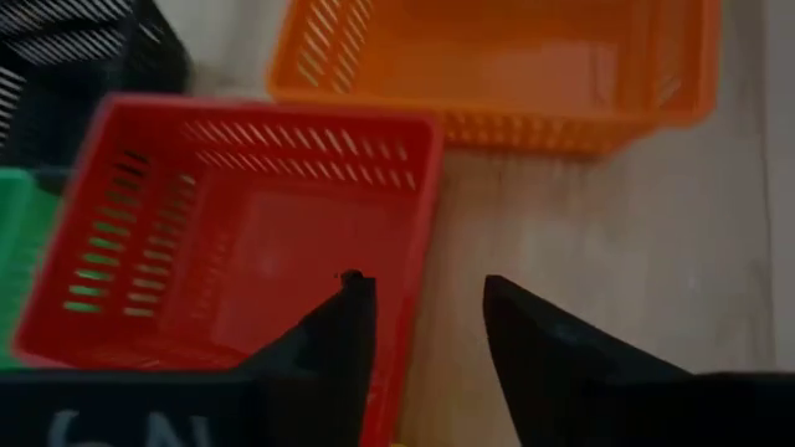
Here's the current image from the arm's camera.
<question>Which vertical edge of the picture, right or left, is furthest from the orange basket at 555,76?
a. left b. right</question>
<answer>a</answer>
<question>Swinging the camera right or left would put the orange basket at 555,76 farther from the centre of view. Which is it?
a. right b. left</question>
<answer>b</answer>
